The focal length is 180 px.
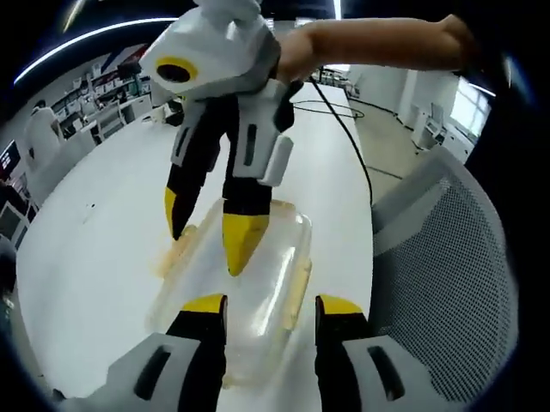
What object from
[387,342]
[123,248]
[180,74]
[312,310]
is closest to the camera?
[387,342]

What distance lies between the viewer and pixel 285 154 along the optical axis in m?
0.112

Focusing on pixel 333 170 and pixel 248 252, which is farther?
pixel 333 170

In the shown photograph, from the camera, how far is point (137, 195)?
1.005ft

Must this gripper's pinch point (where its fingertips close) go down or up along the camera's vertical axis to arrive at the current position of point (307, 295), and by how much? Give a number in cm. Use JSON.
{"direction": "down", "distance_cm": 4.7}

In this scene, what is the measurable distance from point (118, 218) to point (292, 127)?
521 mm

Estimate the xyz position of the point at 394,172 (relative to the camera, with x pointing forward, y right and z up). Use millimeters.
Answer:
(1803, 1489, 481)

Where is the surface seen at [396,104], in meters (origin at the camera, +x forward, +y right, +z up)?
(3.422, 3.390, 2.923)

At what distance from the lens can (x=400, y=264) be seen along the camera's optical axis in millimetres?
208

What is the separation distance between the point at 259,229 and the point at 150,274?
0.631 ft

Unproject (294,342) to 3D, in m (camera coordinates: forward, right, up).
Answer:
(0.156, 0.024, -0.139)

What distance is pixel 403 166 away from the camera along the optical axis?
6.243ft

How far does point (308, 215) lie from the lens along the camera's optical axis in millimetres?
278

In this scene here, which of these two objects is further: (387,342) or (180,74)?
(180,74)

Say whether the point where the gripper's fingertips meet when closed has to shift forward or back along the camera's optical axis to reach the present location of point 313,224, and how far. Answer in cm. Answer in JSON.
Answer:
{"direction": "forward", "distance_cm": 14.1}

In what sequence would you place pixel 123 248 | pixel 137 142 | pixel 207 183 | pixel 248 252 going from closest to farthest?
1. pixel 248 252
2. pixel 123 248
3. pixel 207 183
4. pixel 137 142

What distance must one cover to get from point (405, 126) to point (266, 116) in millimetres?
4915

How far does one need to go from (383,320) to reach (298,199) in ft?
0.769

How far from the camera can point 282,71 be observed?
98 mm

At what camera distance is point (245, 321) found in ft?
0.564

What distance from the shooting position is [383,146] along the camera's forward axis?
7.424 ft

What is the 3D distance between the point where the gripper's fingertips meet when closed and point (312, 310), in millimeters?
97

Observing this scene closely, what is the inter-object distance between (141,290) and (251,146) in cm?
23.2

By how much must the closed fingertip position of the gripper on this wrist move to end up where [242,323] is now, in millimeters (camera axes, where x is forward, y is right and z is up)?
(46, -29, -71)

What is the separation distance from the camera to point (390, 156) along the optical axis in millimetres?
2057

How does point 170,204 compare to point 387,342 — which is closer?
point 387,342

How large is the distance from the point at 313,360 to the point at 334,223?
0.195 m
